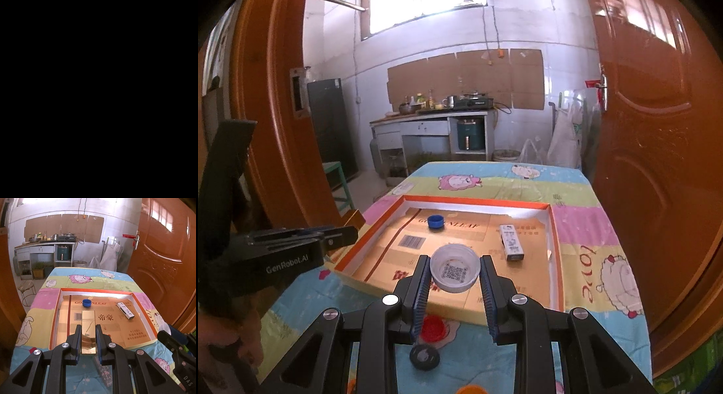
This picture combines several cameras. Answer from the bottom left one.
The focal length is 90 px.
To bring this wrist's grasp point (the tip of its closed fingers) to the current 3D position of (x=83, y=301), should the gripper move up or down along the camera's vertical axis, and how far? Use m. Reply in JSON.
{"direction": "up", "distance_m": 0.028}

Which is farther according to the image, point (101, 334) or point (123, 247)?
point (123, 247)

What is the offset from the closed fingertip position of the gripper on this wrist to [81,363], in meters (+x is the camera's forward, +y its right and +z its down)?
(0.035, -0.021, 0.102)

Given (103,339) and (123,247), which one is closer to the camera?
(103,339)

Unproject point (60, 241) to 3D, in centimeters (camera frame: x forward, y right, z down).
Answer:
(126.0, -60.4, -92.0)

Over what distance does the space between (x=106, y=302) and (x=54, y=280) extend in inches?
10.58

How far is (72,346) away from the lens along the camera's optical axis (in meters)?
0.075

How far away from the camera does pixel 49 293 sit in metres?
0.326

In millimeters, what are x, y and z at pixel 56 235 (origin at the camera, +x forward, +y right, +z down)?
(1492, -826, -1303)

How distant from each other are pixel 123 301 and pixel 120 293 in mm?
37

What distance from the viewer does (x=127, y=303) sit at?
1.205 feet

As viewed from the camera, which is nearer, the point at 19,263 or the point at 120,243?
the point at 19,263

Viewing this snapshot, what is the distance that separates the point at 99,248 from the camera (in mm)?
1881

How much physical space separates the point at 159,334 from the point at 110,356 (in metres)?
0.098

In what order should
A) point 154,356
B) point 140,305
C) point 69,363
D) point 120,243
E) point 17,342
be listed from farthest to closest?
point 120,243 > point 140,305 > point 154,356 > point 17,342 > point 69,363

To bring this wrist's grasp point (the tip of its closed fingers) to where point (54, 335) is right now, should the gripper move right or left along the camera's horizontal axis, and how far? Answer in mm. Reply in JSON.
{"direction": "left", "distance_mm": 92}

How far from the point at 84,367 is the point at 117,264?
169.4cm

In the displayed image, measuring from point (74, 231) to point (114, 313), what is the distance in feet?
6.580

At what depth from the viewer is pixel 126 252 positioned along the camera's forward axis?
148.1 centimetres

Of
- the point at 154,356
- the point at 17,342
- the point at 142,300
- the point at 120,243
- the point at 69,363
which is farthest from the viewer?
the point at 120,243

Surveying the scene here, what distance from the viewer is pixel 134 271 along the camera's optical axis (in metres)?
0.977

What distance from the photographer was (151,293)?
2.363 feet

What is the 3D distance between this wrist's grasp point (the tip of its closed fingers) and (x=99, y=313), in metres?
0.163

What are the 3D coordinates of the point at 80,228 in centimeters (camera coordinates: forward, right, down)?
(157.4, -32.3, -145.4)

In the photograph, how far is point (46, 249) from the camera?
1279 millimetres

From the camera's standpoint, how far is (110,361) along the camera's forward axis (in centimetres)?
6.4

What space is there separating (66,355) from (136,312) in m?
0.324
